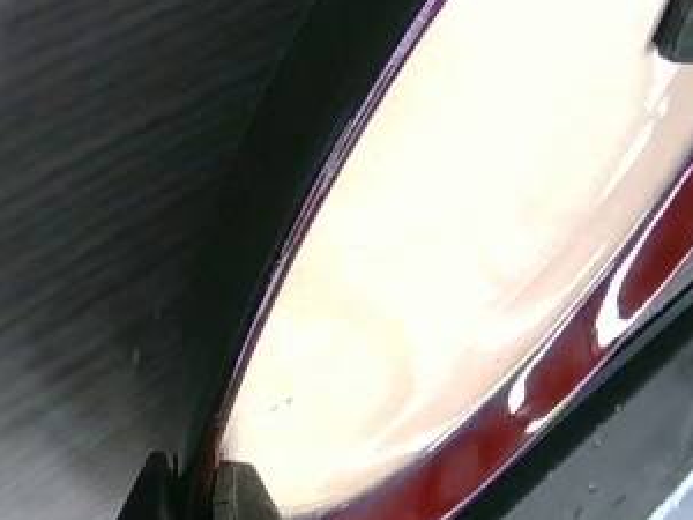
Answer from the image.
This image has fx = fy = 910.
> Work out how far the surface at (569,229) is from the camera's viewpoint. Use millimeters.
213 millimeters
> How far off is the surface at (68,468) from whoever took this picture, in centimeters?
15.6 centimeters
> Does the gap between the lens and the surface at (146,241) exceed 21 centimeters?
no
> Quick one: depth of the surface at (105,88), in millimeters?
136 millimeters
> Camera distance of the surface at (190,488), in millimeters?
123 millimeters
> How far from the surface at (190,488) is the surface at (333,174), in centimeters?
4.9 centimeters
